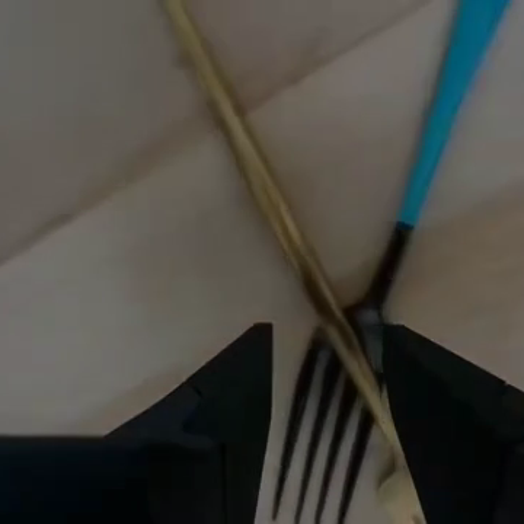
Sighting down the gripper, is the blue-handled fork at (441, 101) within 3 centimeters of that line?
Answer:
no
Tell me how to nudge the arm so it's aiming right at the all-gold fork at (245, 160).
Answer:
left 2.1 centimeters / up 4.1 centimeters
Check whether the fork tines at (313, 419) sits less than 4.6 centimeters away from the jaw tips.
Answer:
yes
how far ahead of the gripper tips is the all-gold fork at (245, 160) along its axis
Answer:
1.8 centimeters
